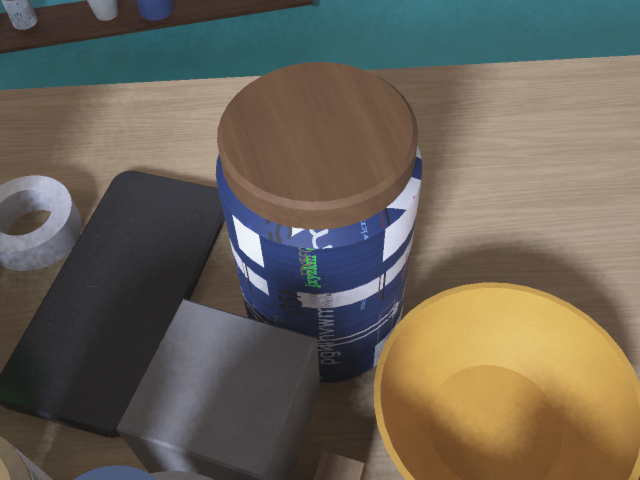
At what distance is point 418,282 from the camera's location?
377 mm

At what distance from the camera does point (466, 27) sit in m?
1.853

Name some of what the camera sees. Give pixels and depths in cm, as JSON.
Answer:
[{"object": "cube", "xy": [224, 397], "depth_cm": 27.7}, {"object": "phone", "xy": [113, 302], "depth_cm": 36.5}]

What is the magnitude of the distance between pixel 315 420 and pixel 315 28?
5.462ft

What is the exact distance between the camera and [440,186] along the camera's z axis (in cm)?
41.5

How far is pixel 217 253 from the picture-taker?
1.284 feet

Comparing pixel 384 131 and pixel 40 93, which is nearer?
pixel 384 131

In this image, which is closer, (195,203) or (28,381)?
(28,381)

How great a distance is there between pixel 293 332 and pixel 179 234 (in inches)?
4.92

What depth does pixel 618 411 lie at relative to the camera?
307 millimetres

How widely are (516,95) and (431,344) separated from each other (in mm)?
202

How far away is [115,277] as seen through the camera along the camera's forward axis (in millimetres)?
374

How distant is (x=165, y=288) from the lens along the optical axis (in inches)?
14.55

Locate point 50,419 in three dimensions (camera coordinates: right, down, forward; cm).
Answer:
(-12.9, 8.6, 33.3)

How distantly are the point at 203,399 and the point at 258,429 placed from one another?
26 millimetres

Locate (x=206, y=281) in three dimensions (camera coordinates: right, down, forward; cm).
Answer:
(-6.2, 2.3, 38.1)

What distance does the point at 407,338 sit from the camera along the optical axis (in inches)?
12.85

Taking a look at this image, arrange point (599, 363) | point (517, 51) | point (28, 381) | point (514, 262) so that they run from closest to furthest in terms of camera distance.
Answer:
point (599, 363) → point (28, 381) → point (514, 262) → point (517, 51)
